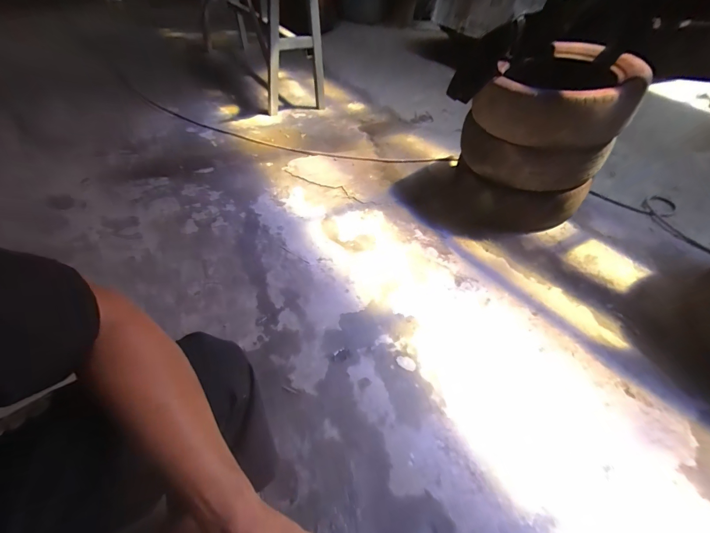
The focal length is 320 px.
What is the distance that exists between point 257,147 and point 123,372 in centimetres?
170.5

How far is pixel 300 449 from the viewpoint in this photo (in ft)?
2.447

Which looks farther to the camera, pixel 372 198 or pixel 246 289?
pixel 372 198

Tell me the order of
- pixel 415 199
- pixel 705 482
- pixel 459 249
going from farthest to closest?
pixel 415 199 > pixel 459 249 > pixel 705 482

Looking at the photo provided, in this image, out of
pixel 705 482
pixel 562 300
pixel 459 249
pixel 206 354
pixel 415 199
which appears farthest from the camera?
pixel 415 199

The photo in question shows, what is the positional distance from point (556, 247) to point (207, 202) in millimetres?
1465

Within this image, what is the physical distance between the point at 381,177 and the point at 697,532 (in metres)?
1.512

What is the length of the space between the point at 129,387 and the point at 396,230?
1.166m

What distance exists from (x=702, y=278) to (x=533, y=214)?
0.561 meters

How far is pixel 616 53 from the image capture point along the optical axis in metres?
1.211

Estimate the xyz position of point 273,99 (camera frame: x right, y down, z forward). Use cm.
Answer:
(-50.5, -103.8, 201.9)

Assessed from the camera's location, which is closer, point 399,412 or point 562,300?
point 399,412

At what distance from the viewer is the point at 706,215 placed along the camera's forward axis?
1362 mm

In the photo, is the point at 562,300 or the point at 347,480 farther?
the point at 562,300

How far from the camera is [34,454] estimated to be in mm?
368

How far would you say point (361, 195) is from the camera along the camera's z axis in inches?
59.45

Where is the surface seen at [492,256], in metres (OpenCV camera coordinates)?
(0.537, -0.039, 1.273)

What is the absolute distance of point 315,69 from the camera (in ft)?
6.558

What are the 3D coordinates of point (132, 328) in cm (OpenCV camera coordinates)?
(-22.6, 6.3, 33.0)

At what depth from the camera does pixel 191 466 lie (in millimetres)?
301

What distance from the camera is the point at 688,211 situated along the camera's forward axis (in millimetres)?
1382

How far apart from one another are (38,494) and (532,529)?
0.840 meters

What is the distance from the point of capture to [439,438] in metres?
0.787
